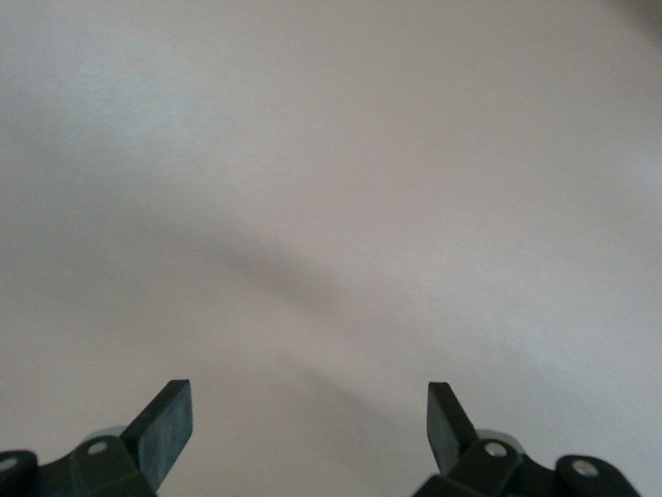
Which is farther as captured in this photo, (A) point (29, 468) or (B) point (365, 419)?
(B) point (365, 419)

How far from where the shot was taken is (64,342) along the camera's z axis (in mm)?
251

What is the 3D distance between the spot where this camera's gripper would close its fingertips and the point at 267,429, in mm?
116

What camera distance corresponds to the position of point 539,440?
0.271m

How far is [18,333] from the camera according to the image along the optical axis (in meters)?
0.249

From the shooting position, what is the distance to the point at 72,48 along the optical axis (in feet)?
0.781

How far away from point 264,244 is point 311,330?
6.3cm

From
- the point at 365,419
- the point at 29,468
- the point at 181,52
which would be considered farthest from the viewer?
the point at 365,419

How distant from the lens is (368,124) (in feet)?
0.819

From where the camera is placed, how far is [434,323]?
0.857 ft

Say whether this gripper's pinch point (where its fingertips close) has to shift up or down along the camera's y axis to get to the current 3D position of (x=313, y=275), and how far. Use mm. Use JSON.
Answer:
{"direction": "up", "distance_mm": 48}

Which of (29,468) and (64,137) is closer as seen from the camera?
(29,468)

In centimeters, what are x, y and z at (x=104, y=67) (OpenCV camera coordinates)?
(-13.8, -11.2, 24.0)

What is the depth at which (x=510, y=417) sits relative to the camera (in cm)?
26.9

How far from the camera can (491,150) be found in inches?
10.01

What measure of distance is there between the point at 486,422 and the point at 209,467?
0.612 ft

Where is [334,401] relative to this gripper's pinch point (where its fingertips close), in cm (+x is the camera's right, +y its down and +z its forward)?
(1.1, 3.5, 9.8)

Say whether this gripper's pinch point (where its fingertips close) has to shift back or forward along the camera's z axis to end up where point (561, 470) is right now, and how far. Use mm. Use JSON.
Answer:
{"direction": "back", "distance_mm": 69}

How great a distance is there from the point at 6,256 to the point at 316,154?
201mm

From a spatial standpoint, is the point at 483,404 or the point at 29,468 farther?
the point at 483,404

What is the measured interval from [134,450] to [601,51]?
324mm

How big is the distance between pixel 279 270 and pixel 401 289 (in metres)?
0.079

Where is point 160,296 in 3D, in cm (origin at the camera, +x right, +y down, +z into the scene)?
(-10.9, 2.8, 25.2)

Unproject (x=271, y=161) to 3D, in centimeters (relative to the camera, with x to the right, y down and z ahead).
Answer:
(-3.9, -5.7, 24.9)

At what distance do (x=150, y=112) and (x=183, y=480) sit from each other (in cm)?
23.7

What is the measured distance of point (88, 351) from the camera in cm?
25.2

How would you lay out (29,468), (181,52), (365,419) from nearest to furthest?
1. (29,468)
2. (181,52)
3. (365,419)
